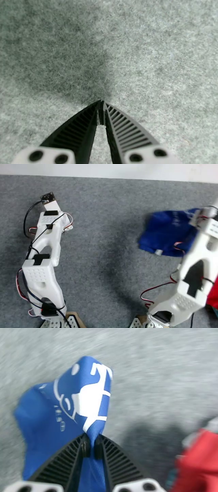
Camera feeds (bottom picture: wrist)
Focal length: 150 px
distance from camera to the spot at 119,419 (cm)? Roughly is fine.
about 25 cm
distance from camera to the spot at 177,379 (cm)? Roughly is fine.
about 25 cm
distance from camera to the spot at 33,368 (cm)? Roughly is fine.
about 27 cm
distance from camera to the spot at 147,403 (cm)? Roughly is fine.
about 25 cm
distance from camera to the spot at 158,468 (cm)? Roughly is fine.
about 24 cm
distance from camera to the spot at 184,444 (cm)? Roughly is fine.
about 24 cm
